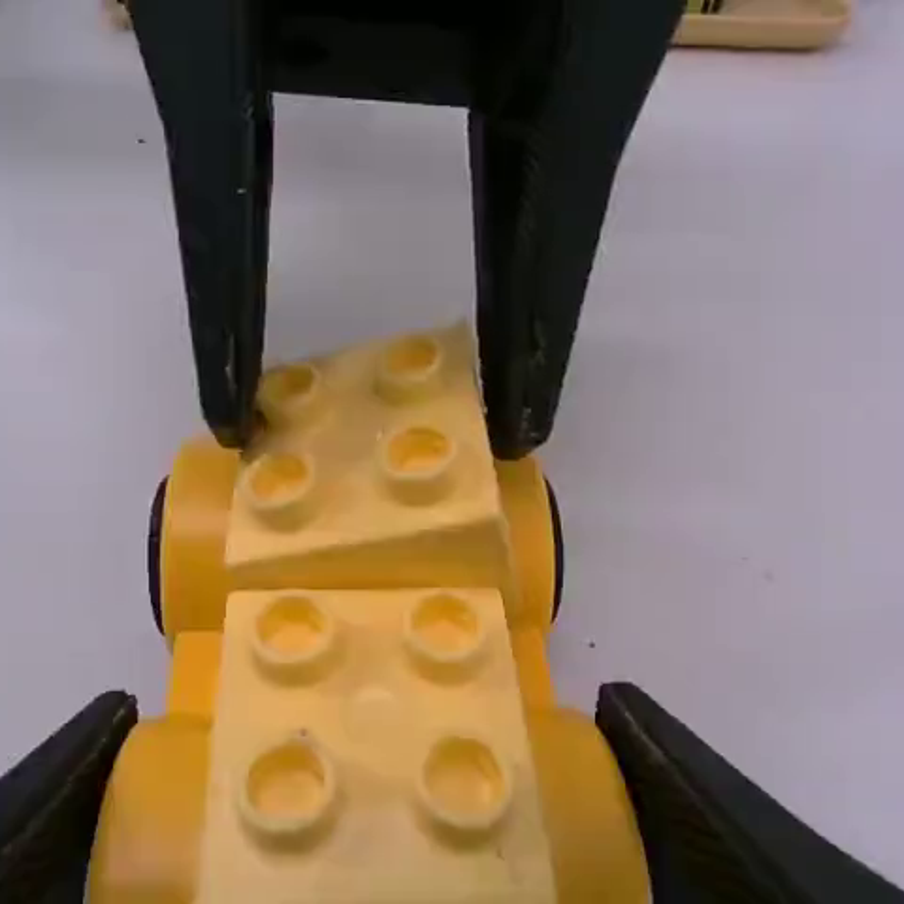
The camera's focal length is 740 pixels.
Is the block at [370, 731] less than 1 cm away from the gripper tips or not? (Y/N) N.
